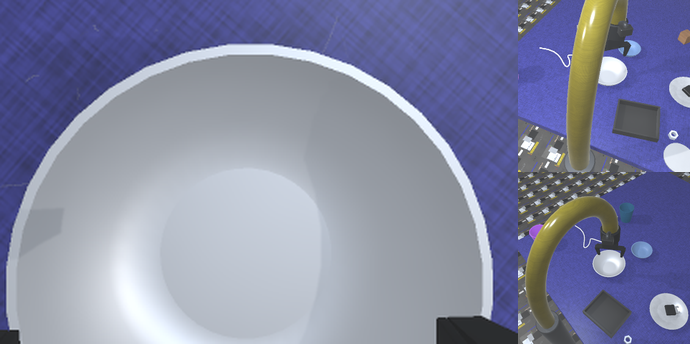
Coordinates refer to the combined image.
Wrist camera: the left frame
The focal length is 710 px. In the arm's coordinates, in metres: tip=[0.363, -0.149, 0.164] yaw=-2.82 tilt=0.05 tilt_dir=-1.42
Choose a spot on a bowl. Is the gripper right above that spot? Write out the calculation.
Bowl: pixel (245, 250)
Going straight down, the gripper lands at: (224, 224)
Offset right in the picture: about 0.007 m
Offset up in the picture: about -0.010 m
Picture right, in the arm's axes = (cos(yaw), sin(yaw)) = (cos(-2.82), sin(-2.82)) = (-0.949, -0.316)
Picture up, in the arm's axes = (-sin(yaw), cos(yaw)) = (0.316, -0.949)
Move = offset right * picture right + offset up * picture up = 0.007 * (-0.949, -0.316) + (-0.010) * (0.316, -0.949) = (-0.010, 0.007) m
New position = tip + move = (0.363, -0.149) + (-0.010, 0.007) = (0.353, -0.142) m
Distance to move = sqrt((-0.010)^2 + 0.007^2) = 0.012 m
Lined up (within 0.02 m)? 0.012 < 0.02, so yes
